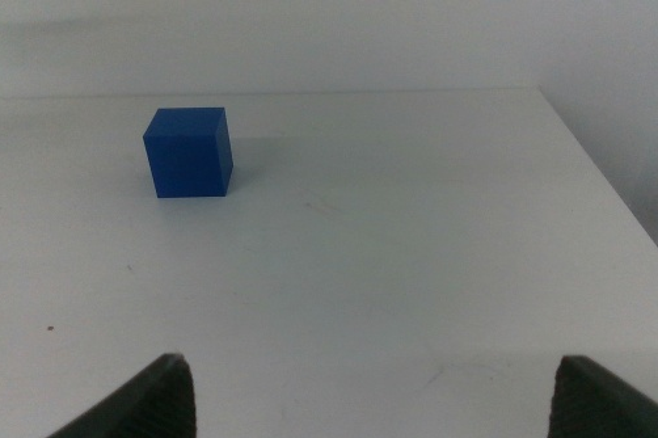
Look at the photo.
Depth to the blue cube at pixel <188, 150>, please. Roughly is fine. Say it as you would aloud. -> four hundred thirty-two millimetres
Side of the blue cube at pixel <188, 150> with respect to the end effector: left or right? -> left
